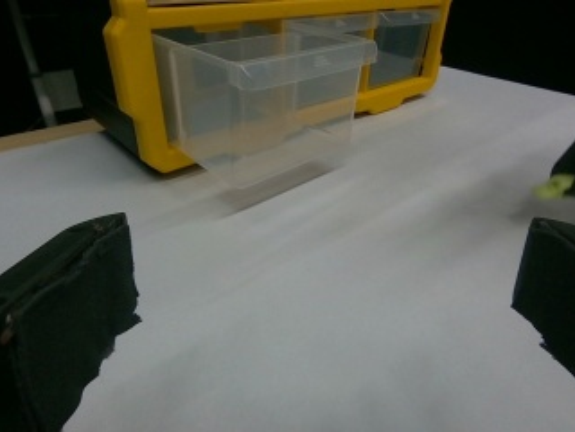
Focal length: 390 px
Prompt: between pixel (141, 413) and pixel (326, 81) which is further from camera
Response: pixel (326, 81)

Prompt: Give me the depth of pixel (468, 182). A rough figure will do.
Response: 319 mm

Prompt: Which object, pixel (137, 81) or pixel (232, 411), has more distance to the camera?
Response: pixel (137, 81)

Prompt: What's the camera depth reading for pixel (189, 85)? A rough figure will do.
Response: 246 mm

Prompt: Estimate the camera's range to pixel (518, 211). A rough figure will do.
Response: 284 mm

